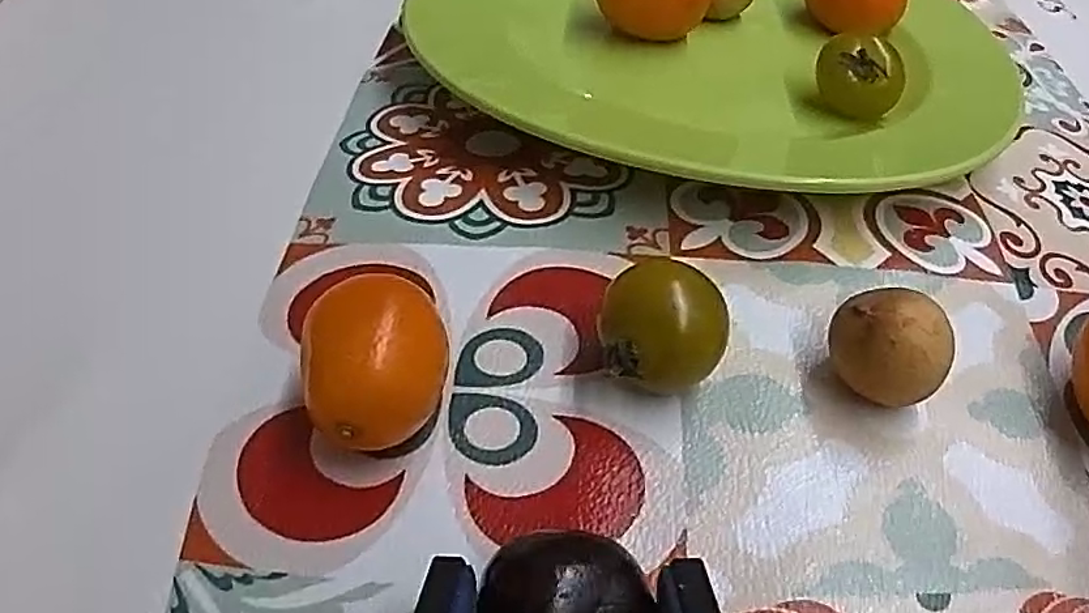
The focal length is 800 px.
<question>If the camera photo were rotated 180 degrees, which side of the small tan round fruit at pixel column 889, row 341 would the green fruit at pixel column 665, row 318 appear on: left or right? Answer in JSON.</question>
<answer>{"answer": "right"}</answer>
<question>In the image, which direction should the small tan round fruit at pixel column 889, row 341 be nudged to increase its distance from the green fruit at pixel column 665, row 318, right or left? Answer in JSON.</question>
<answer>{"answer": "right"}</answer>
